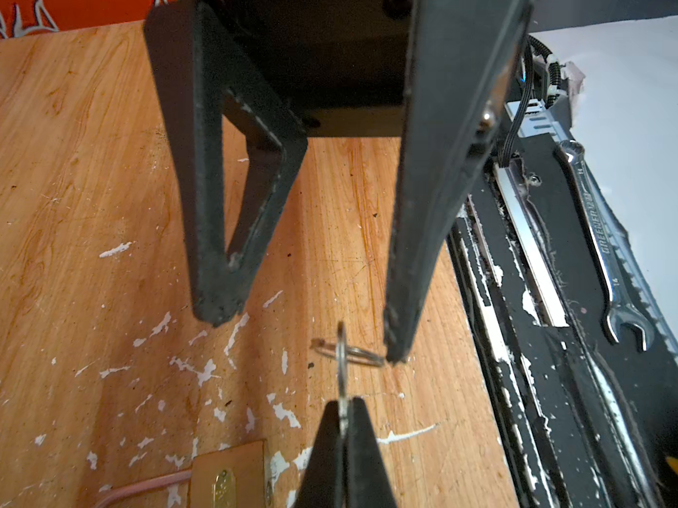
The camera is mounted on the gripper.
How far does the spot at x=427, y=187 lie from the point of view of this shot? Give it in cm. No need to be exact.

I'd estimate 7 centimetres.

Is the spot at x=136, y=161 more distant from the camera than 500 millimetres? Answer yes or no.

no

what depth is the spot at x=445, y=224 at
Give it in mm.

83 millimetres from the camera.

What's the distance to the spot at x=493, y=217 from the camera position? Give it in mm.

Around 284 millimetres.

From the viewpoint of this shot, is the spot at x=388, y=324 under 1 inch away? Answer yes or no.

no

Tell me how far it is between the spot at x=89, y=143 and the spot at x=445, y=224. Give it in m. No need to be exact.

They're about 0.43 metres apart.

